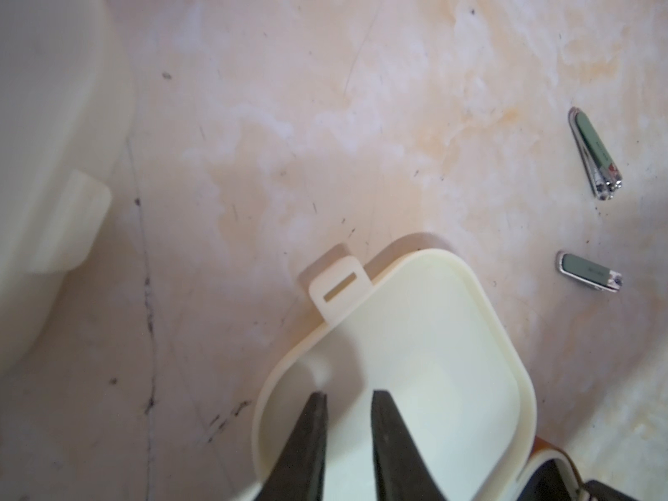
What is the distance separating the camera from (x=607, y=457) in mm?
186

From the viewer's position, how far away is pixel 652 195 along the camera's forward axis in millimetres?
203

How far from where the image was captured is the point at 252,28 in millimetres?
88

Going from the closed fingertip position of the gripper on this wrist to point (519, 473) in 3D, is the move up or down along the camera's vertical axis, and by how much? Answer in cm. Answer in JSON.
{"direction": "down", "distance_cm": 4.1}

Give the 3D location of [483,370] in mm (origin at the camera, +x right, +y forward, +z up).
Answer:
(67, 124, -50)

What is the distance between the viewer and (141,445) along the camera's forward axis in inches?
3.15

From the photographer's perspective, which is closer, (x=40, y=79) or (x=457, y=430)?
(x=40, y=79)

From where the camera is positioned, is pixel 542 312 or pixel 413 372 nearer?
pixel 413 372

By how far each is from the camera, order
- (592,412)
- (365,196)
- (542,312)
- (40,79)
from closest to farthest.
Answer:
(40,79)
(365,196)
(542,312)
(592,412)

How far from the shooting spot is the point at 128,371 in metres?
0.08

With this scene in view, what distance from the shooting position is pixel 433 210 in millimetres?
118

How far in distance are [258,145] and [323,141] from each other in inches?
0.88

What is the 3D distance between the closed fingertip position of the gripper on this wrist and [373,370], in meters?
0.02

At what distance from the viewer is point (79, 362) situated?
74mm

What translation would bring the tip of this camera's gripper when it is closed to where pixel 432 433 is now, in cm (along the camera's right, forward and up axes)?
(3.6, 1.9, -2.0)

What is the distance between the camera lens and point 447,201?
121mm

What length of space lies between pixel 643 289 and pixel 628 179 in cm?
8.0

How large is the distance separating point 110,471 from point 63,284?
0.05m

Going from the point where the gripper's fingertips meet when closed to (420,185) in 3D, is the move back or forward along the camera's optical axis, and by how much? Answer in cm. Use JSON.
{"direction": "forward", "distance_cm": 2.0}

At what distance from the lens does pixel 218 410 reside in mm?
88

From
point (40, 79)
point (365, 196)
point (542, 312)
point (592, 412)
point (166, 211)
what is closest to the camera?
point (40, 79)

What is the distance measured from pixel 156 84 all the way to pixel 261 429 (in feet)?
0.33

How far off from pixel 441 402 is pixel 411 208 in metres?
0.08

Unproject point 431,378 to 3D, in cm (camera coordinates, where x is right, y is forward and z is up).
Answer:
(4.0, 11.4, -4.9)

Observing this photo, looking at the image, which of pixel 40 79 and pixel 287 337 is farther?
pixel 287 337

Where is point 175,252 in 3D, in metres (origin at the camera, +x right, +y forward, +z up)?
(-0.045, 0.082, -0.001)

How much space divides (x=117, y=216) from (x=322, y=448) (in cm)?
8.6
